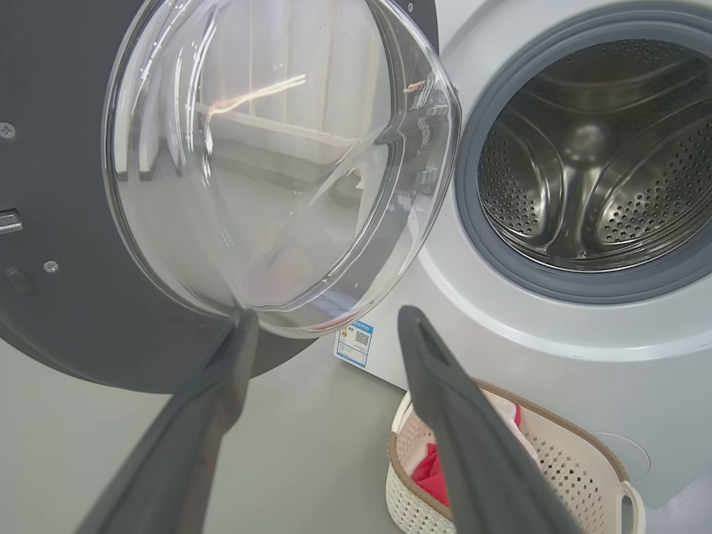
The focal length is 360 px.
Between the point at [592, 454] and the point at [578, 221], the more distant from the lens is the point at [578, 221].
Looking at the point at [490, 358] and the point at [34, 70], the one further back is the point at [490, 358].
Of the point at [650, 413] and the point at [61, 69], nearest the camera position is the point at [61, 69].
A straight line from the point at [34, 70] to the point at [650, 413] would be 732 millimetres long.
